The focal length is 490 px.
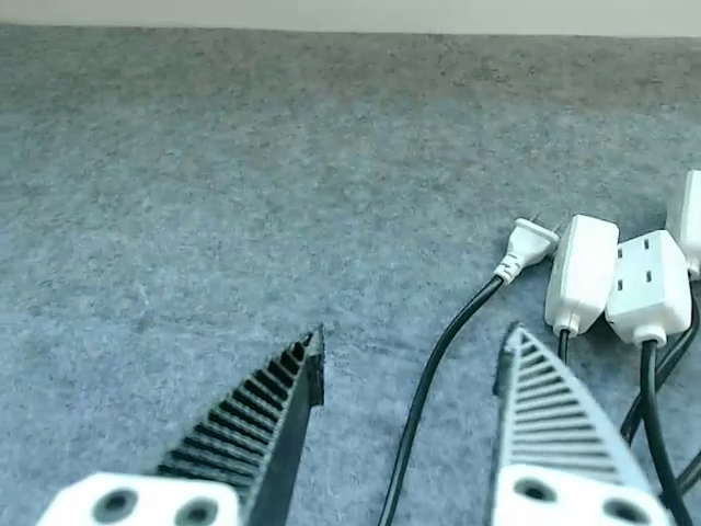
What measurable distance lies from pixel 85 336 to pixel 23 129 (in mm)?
187

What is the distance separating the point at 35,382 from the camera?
22.3cm

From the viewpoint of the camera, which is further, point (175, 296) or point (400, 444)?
point (175, 296)

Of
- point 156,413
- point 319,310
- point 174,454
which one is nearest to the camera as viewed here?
point 174,454

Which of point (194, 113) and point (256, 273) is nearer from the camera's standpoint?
point (256, 273)

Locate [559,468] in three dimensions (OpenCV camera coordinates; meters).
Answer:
(0.035, 0.034, 0.083)

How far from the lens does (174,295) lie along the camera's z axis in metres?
0.247

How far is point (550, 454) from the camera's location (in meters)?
0.086

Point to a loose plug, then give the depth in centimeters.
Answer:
(524, 247), 24.5 centimeters

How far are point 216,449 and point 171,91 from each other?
0.322 metres

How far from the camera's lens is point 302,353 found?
0.120 m

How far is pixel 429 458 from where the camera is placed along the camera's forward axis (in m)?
0.195

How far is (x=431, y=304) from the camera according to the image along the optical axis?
238 millimetres

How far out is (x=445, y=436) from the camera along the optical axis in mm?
200

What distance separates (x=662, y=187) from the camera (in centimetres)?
27.9

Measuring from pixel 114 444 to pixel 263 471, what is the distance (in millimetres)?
149

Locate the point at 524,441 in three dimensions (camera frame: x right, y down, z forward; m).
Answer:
(0.031, 0.032, 0.089)

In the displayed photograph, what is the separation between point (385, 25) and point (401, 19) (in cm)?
1.4
